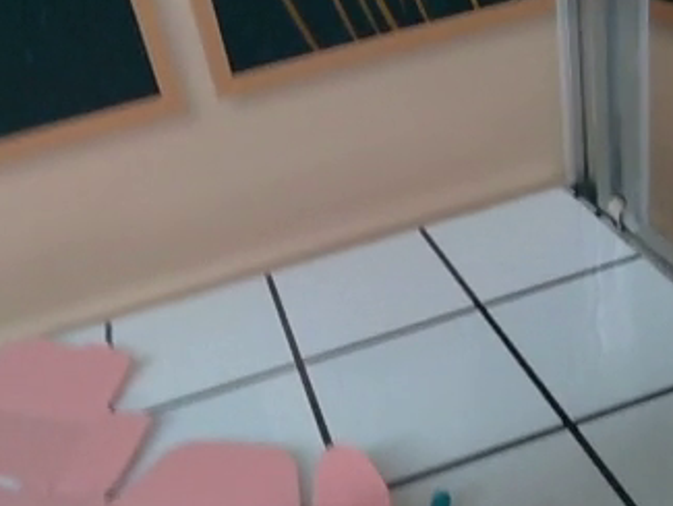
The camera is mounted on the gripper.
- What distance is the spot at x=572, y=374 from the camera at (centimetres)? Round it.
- Looking through the camera, the spot at x=572, y=374 is about 37 centimetres away.
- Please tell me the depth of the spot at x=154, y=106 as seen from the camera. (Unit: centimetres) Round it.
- The spot at x=154, y=106 appears at a camera distance of 48 centimetres.
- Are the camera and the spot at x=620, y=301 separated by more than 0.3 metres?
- yes
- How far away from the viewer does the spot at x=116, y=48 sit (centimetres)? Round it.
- The estimated depth of the spot at x=116, y=48 from the camera is 47 centimetres.
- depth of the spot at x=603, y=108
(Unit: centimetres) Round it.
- In camera coordinates, the spot at x=603, y=108 has a depth of 53 centimetres.
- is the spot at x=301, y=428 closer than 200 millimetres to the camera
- no
